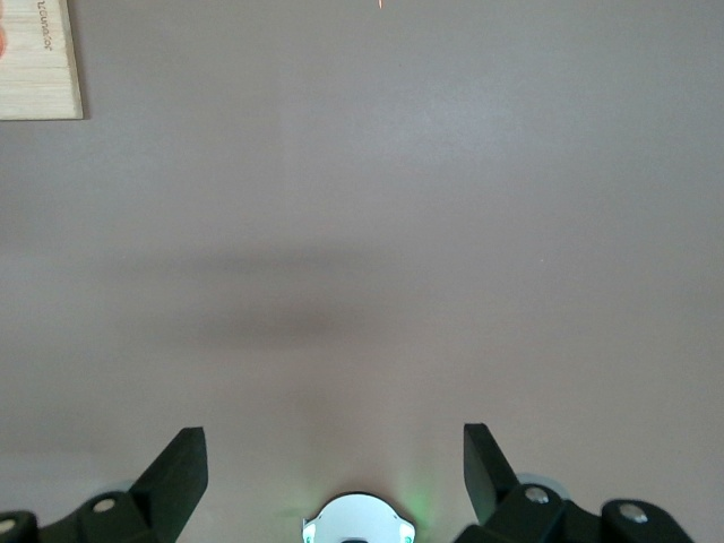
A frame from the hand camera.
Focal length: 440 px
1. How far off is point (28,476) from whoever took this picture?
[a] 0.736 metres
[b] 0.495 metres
a
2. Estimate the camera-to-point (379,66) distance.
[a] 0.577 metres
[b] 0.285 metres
a
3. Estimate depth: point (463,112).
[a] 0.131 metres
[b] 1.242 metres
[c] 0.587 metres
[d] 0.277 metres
c
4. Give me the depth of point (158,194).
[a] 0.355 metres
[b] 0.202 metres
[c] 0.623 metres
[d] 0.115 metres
c
